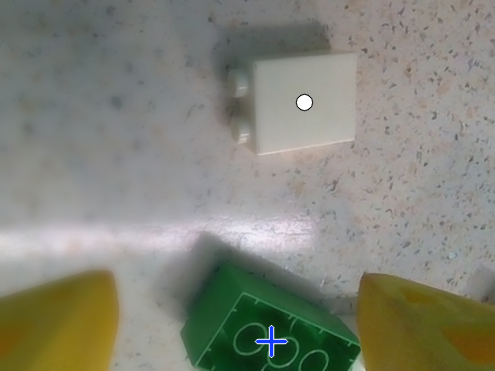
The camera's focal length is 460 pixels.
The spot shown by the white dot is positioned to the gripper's right.
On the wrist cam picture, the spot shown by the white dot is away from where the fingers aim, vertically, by 0.5 inches up.
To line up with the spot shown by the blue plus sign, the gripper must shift right.
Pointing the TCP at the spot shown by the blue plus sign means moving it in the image down.
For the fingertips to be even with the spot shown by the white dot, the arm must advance 2.9 inches.
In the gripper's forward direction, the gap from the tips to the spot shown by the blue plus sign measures 1.7 inches.
